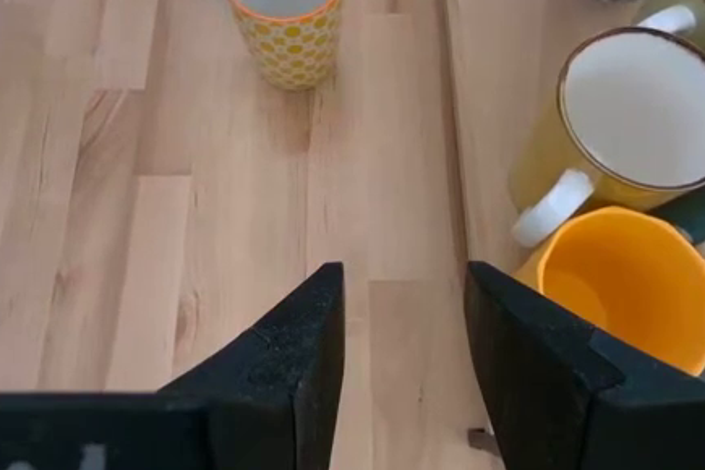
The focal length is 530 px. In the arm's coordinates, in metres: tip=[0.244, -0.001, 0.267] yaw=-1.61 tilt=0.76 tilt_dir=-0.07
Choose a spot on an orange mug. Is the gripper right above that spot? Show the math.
Orange mug: at (632, 286)
Spot straight below the gripper: (365, 373)
Offset right in the picture ≈ 0.153 m
Offset up in the picture ≈ 0.042 m
Picture right, in the arm's axes = (cos(yaw), sin(yaw)) = (cos(-1.61), sin(-1.61)) = (-0.039, -0.999)
Picture up, in the arm's axes = (-sin(yaw), cos(yaw)) = (0.999, -0.039)
Move = offset right × picture right + offset up × picture up = 0.153 × (-0.039, -0.999) + 0.042 × (0.999, -0.039) = (0.036, -0.154) m
Target = tip + move = (0.244, -0.001) + (0.036, -0.154) = (0.280, -0.155) m
Length of the move = √(0.036² + (-0.154)²) = 0.158 m
Lined up (within 0.02 m)? 0.158 ≥ 0.02, so no
